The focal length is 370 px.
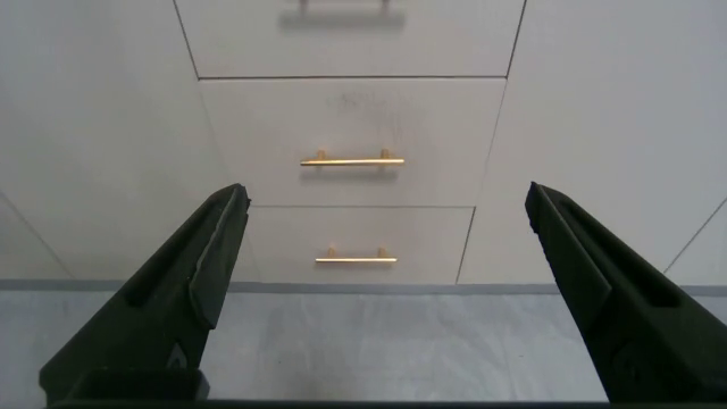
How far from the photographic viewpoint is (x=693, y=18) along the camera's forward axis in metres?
0.391

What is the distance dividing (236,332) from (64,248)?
373 mm

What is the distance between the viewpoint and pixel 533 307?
0.783m

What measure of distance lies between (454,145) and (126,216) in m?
0.565

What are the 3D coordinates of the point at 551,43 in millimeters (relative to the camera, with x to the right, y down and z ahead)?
(214, -183, 415)

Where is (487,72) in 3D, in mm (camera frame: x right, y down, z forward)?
(150, -159, 441)

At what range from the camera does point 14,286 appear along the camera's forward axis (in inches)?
34.95

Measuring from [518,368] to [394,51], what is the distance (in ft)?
2.001

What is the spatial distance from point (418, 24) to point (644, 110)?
314 mm

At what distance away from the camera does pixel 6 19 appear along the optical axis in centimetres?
41.9

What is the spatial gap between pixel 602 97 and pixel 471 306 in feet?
1.604

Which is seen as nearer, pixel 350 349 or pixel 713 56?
pixel 713 56

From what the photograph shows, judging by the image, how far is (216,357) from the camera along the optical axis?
748 mm

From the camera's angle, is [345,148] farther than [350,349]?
No

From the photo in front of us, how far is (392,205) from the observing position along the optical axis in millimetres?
588

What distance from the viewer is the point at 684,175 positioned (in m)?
0.539

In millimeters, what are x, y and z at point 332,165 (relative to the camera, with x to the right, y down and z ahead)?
(-43, -55, 520)

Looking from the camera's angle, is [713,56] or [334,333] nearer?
[713,56]

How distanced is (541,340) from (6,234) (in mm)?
1048

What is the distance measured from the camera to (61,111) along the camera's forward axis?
0.500 m

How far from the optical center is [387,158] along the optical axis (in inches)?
20.81
